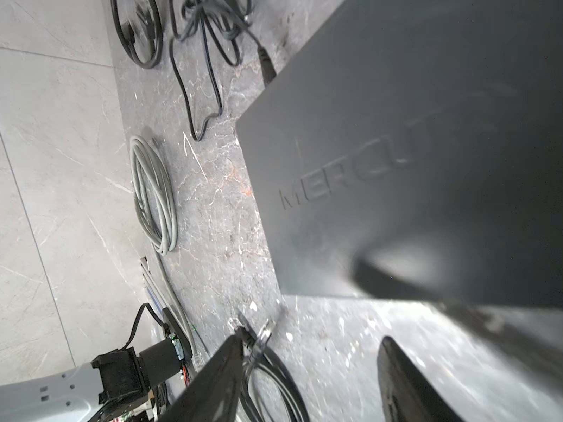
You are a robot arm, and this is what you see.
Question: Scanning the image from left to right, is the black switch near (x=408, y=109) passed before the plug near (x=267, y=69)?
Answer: No

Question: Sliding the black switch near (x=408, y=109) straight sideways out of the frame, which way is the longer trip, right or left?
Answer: Left

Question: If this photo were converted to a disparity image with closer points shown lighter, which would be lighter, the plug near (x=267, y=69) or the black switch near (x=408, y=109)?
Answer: The black switch

